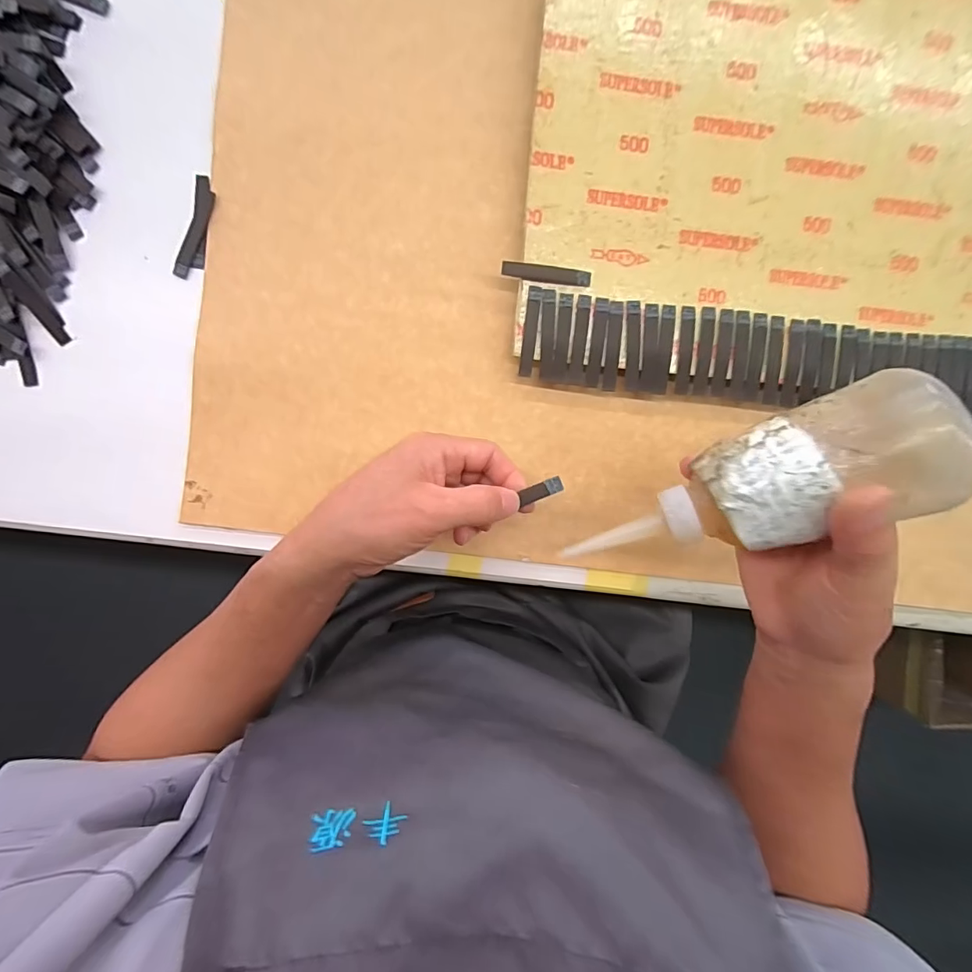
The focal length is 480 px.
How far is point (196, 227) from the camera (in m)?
0.326
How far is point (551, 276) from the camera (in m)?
0.318
